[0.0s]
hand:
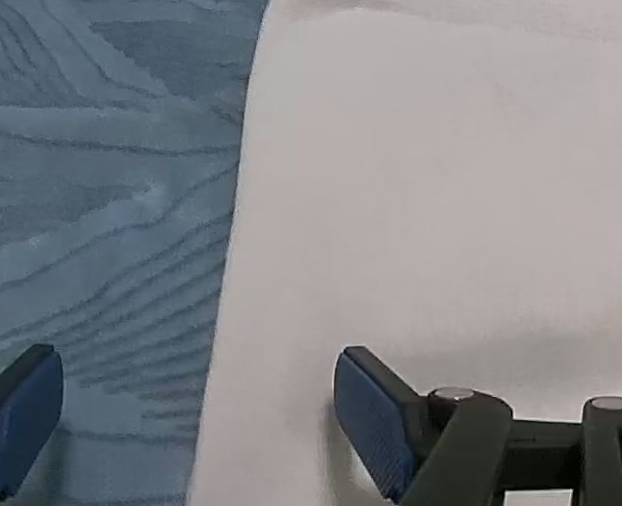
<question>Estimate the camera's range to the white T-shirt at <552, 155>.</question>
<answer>Approx. 8.3 in.</answer>
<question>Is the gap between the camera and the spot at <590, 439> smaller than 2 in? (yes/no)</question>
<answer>No.</answer>
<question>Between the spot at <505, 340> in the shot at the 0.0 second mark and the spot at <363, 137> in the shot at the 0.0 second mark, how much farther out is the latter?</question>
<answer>Approx. 1.7 in.</answer>
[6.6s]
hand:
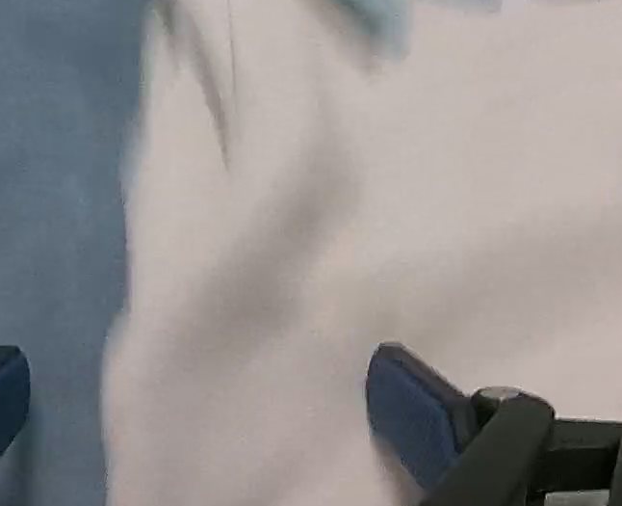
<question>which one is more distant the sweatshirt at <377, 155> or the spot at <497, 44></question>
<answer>The spot at <497, 44>.</answer>
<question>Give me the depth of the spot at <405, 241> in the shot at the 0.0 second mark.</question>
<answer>Approx. 7.6 in.</answer>
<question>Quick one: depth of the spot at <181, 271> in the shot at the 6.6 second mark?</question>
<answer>Approx. 6.5 in.</answer>
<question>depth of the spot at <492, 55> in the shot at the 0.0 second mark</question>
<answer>Approx. 9.5 in.</answer>
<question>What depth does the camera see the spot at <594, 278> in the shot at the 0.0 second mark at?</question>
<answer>Approx. 7.2 in.</answer>
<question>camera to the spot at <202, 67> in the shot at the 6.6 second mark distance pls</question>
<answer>Approx. 8.5 in.</answer>
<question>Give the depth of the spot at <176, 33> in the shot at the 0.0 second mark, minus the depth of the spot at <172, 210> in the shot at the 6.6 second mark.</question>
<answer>3.9 in.</answer>
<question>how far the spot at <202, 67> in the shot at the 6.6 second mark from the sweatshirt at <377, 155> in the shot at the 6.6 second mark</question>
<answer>Approx. 2.5 in.</answer>
